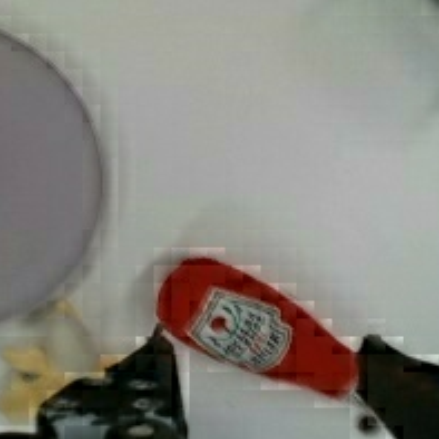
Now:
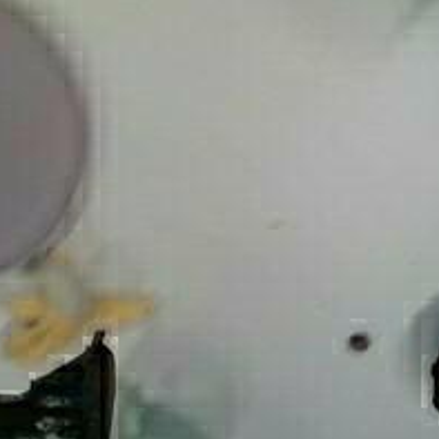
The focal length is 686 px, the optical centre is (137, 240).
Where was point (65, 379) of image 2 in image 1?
on the gripper
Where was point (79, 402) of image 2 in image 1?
on the gripper
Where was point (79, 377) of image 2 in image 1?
on the gripper
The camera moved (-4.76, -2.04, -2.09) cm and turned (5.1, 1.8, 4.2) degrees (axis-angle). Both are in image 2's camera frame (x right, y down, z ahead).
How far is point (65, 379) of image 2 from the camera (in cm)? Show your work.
Same point in image 1: it moves with the camera, so can't triangulate
Depth ≈ 13.3 cm
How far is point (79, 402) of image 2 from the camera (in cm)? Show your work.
Same point in image 1: it moves with the camera, so can't triangulate
Depth ≈ 12.3 cm
